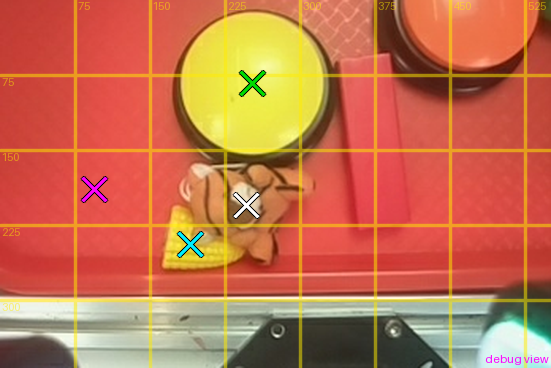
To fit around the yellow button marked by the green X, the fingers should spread eighty millimetres.
